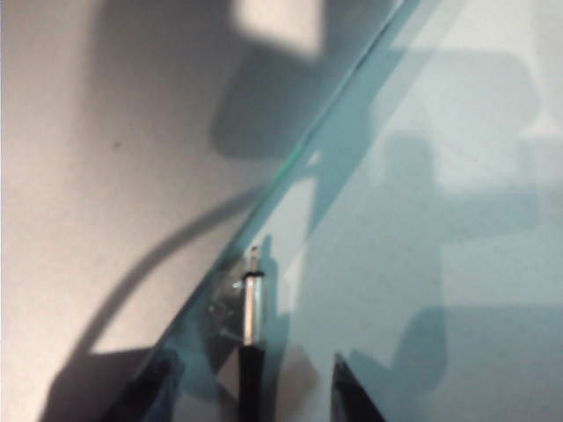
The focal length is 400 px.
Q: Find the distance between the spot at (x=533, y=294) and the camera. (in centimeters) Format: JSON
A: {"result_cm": 12.0}
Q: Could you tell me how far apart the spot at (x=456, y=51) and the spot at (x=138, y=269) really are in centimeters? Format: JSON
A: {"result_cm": 11.4}
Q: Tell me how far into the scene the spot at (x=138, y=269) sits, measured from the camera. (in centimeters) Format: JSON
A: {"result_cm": 9.0}
